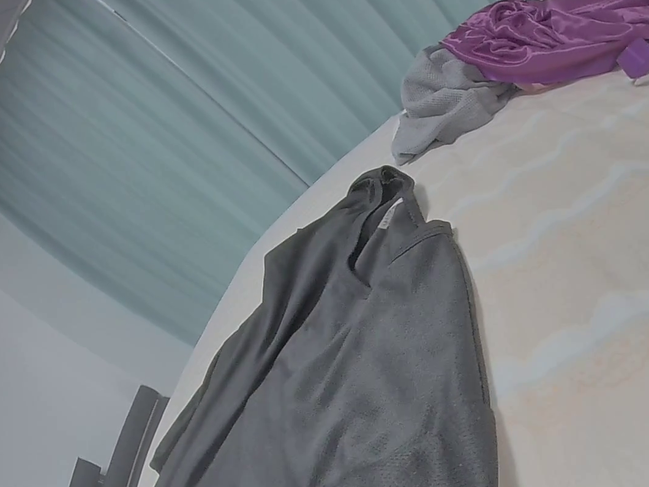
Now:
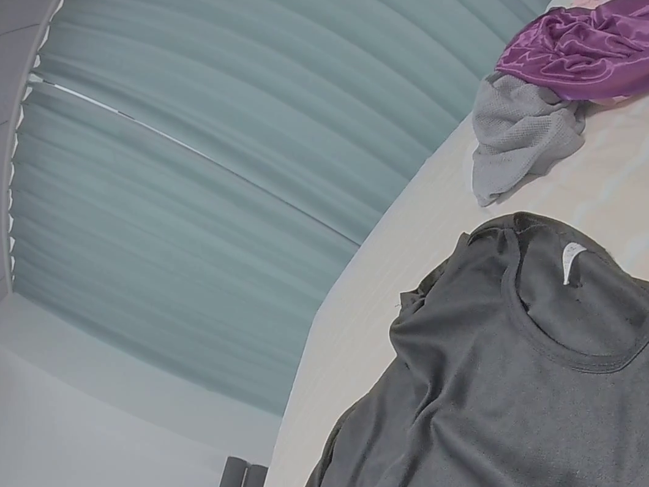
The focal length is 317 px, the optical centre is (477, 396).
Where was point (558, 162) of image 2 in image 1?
[463, 134]
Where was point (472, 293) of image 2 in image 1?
[331, 231]
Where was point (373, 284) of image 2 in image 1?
[297, 225]
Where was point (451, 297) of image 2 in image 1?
[320, 234]
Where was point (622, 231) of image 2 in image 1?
[465, 192]
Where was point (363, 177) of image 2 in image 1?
[329, 122]
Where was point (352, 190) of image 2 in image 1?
[316, 132]
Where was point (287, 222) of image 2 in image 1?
[244, 150]
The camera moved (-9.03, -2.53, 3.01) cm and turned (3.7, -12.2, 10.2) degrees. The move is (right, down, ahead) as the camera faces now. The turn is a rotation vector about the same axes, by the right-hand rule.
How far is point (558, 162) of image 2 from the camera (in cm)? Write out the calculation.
Match in image 1: (463, 134)
Lens distortion: too large to triangulate
Estimated depth ≈ 29.2 cm
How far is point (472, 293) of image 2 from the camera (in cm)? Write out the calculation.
Match in image 1: (331, 231)
Lens distortion: too large to triangulate
Estimated depth ≈ 26.7 cm
